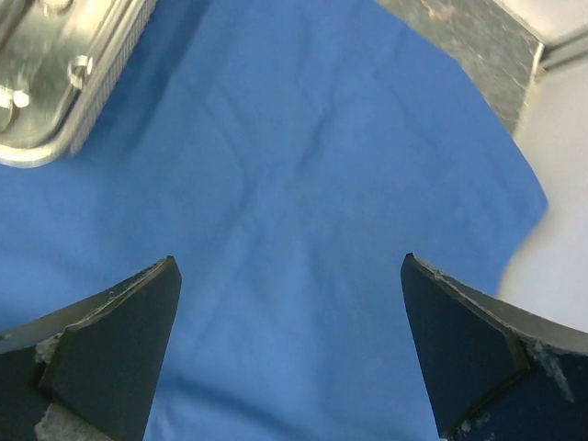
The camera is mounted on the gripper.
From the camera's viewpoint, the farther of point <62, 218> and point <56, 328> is point <62, 218>.
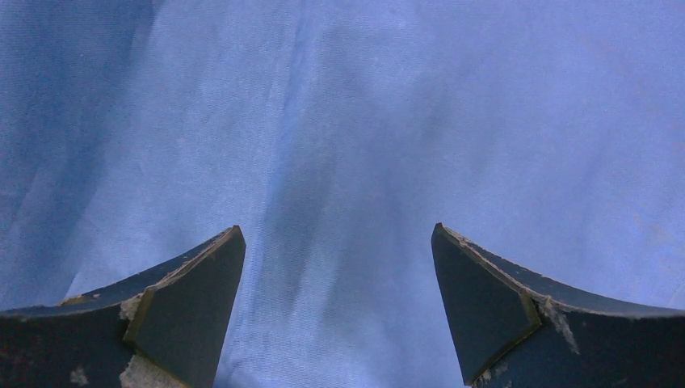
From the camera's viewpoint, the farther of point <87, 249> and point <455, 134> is point <455, 134>.
